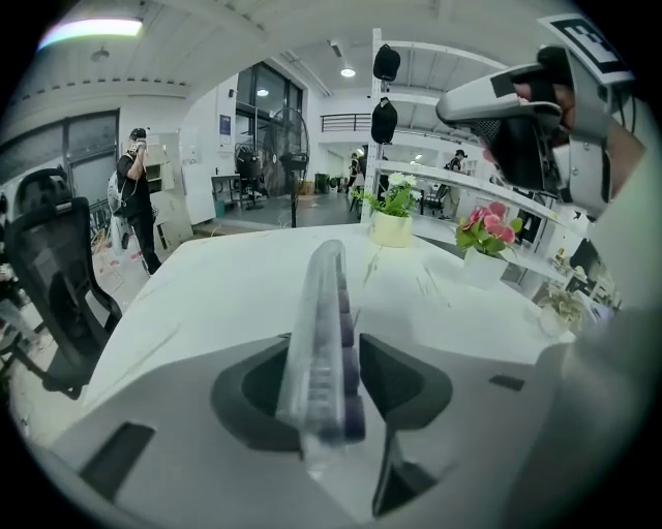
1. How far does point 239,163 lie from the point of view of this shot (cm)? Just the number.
290.9
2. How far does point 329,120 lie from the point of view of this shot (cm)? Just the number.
555.3
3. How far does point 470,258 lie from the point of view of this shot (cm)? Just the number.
26.0
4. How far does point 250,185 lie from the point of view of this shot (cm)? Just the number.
339.1
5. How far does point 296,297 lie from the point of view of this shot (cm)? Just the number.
22.8
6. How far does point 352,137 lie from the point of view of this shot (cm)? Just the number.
569.5
